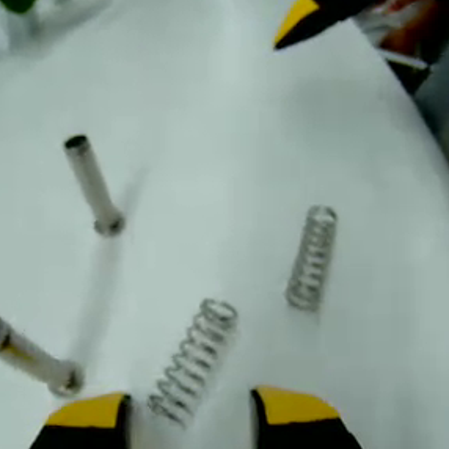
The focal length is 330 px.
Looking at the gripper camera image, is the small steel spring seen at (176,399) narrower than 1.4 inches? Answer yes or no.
yes
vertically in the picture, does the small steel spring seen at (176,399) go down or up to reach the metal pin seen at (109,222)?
up
